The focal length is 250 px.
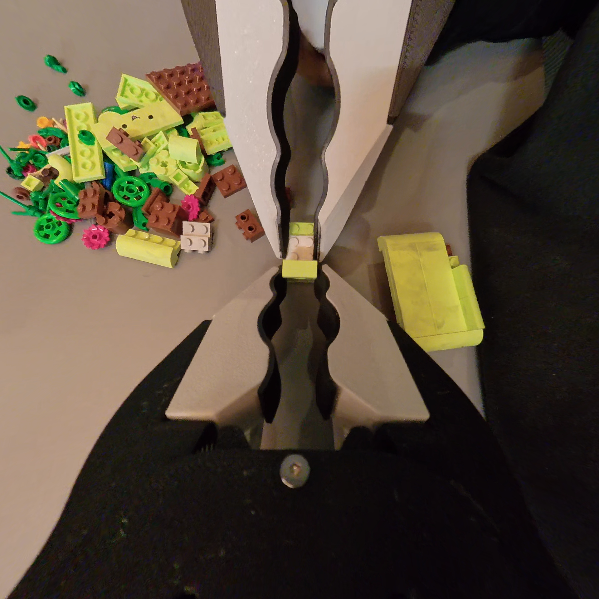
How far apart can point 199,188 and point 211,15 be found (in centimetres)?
7.3

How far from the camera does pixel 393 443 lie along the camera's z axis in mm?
59

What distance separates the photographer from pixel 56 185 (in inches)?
5.82

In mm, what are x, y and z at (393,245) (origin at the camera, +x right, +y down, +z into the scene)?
(49, -28, 130)

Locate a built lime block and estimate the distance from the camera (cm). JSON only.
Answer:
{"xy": [427, 288], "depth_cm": 12.7}

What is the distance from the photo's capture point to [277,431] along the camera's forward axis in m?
0.14

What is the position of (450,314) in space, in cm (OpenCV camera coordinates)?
(7.5, 0.8, 12.5)

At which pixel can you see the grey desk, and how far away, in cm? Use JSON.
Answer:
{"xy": [97, 324], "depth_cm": 14.3}

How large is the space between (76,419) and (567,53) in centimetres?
30.1

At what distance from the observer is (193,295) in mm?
148

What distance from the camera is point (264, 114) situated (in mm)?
98

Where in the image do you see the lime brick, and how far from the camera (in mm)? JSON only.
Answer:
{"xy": [299, 269], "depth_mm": 120}

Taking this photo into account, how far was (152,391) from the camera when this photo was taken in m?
0.07

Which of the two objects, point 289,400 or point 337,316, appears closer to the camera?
point 337,316

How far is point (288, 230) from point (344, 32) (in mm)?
72

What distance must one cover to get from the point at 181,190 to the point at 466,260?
0.18m

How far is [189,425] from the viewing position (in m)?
0.06

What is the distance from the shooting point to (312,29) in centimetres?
11.3

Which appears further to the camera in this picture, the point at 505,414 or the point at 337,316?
the point at 505,414

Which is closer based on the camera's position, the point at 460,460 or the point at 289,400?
the point at 460,460
